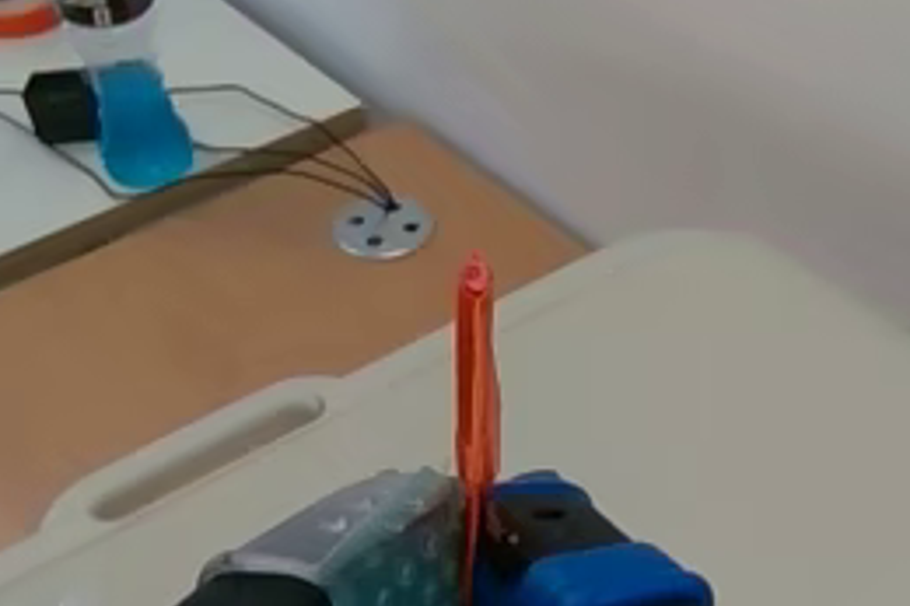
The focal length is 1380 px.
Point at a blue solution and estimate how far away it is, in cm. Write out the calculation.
Pixel: (145, 134)
Opposite edges: (125, 65), (156, 187)
Apparent size = √((156 - 125)² + (187 - 65)²) = 126 px
True size ≈ 9.1 cm
Depth = focal length · true size / apparent size = 1380 · 9.1 / 126 = 99.7 cm
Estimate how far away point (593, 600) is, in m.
0.10
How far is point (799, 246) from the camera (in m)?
0.84
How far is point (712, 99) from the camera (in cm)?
83.0
